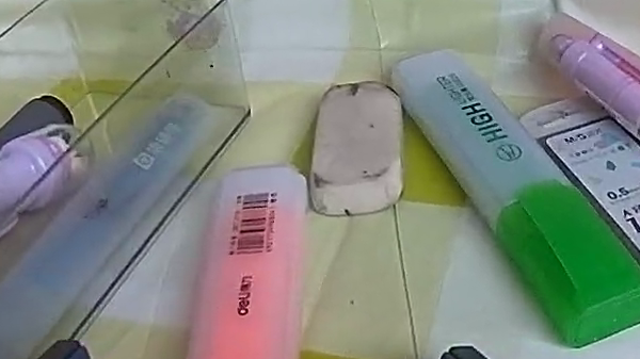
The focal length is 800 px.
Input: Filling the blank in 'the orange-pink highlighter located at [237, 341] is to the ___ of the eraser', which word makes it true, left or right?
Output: left
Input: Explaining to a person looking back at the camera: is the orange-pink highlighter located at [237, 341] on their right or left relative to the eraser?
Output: right
